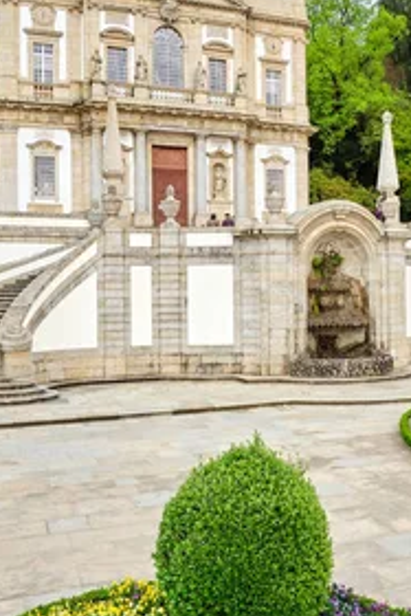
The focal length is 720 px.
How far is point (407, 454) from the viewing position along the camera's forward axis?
12300 millimetres

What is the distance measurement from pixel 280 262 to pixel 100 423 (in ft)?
27.5

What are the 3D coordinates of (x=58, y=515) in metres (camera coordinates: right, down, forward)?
(-1.88, 2.69, 9.64)

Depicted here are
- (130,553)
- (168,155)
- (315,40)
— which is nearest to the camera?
(130,553)

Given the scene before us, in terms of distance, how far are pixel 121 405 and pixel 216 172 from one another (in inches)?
892

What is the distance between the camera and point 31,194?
120 ft

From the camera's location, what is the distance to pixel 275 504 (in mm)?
4315

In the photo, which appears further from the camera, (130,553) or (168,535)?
(130,553)

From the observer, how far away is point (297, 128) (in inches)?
1569

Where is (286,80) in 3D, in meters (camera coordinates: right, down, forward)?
(4.70, -13.06, 40.66)

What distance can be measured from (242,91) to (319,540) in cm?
3652

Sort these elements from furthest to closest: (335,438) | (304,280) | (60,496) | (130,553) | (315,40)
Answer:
(315,40) → (304,280) → (335,438) → (60,496) → (130,553)

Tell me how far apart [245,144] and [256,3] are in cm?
892

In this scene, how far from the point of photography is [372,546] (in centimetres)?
806

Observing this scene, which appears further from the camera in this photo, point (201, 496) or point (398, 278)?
point (398, 278)

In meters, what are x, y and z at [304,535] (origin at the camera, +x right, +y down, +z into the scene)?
(0.61, 1.39, 4.36)

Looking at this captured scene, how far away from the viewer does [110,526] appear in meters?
9.09

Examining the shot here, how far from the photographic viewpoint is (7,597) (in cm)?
720

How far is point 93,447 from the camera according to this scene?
13.7 m

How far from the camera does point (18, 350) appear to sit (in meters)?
20.0

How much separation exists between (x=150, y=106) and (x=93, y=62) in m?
3.50

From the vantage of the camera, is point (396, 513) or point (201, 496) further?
point (396, 513)

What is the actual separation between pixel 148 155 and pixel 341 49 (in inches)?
775
